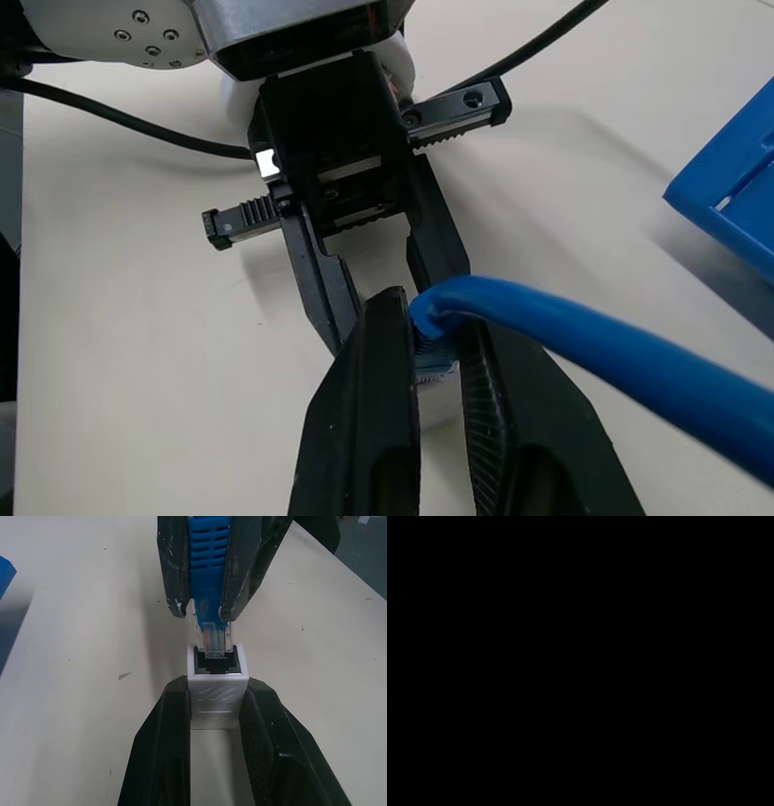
Prompt: Compared with the point at <235, 773>, is the point at <188, 576> farther from the camera?
Response: no

Prompt: What is the range offset of the point at <140, 605> behind the point at <49, 703> (mm)? No need to be exact.
Response: 54mm

Prompt: how far away is the point at <209, 593> from the camera in this shot
(in mm) No need to be exact.
Response: 72mm

Prompt: Check: the white coupler at pixel <217, 700> nearer than 60mm to camera?
Response: no

Prompt: Length of the straight line joining the point at <235, 773> and the point at <209, 593> (mm)? No need to be exact.
Response: 69mm

Prompt: Depth estimate for the point at <188, 561>, please. (in mm) No need to be exact.
Response: 67mm

Prompt: Where along the depth axis is the point at <157, 600>, counting from the camera (mm)? No need to be exact.
Response: 179mm

